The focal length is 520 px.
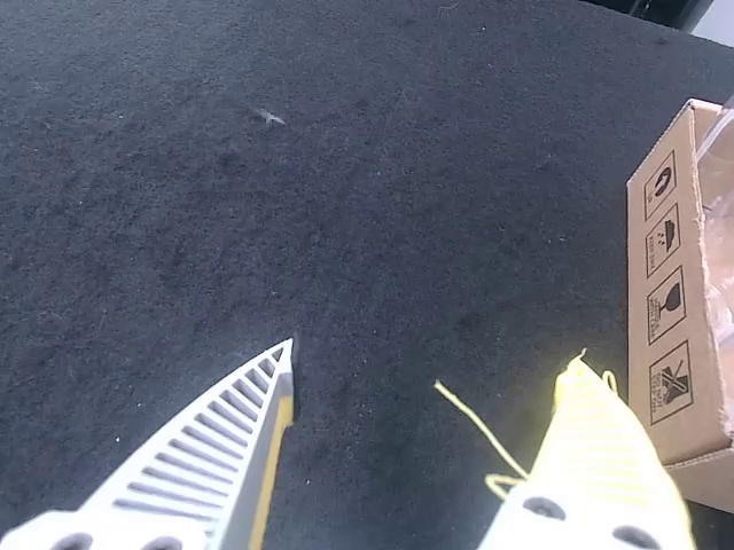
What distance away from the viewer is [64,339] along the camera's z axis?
0.189 meters

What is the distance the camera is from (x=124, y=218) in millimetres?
212

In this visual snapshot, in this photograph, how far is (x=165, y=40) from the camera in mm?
251

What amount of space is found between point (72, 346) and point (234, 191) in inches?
3.38

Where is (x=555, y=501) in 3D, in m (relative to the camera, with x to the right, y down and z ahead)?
(0.029, 0.033, 0.075)

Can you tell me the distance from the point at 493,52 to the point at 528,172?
2.84 inches

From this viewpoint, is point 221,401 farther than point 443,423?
No

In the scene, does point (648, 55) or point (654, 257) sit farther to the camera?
point (648, 55)

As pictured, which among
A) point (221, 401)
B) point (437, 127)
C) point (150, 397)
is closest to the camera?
point (221, 401)

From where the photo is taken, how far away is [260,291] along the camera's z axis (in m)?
0.205

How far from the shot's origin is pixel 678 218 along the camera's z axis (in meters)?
0.189

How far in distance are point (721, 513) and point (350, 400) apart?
0.133 meters

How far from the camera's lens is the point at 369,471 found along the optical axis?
0.176 m

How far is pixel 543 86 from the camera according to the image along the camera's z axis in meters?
0.261

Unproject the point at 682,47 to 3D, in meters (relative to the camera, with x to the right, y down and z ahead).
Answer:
(0.177, -0.119, 0.281)

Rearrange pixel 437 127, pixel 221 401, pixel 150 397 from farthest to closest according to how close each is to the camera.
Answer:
pixel 437 127 → pixel 150 397 → pixel 221 401

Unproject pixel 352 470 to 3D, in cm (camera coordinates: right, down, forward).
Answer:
(-0.1, 6.8, 17.5)

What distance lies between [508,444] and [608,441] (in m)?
0.095

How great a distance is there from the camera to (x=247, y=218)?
21.8cm

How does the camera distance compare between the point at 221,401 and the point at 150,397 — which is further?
the point at 150,397

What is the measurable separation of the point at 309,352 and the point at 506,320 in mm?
79

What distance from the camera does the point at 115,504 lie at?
0.080 meters

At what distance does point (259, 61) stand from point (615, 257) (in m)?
0.186
